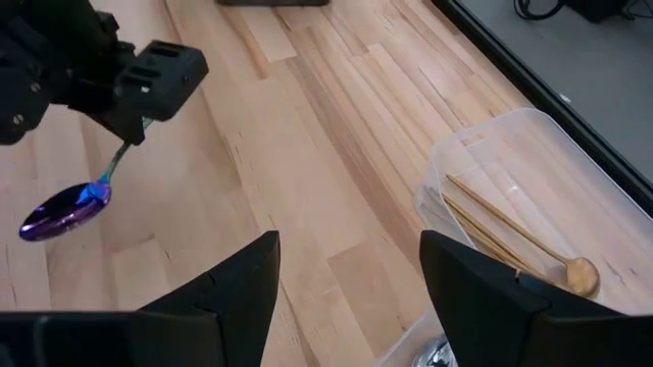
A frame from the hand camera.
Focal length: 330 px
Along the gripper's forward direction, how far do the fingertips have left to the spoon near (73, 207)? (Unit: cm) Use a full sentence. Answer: Along the gripper's pointing direction, the spoon near (73, 207) lies ahead of the fingertips by 13.1 cm.
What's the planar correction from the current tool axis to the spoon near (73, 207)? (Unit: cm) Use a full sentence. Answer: The alignment correction needed for the spoon near (73, 207) in the gripper frame is 20.0 cm to the left and 4.8 cm down.
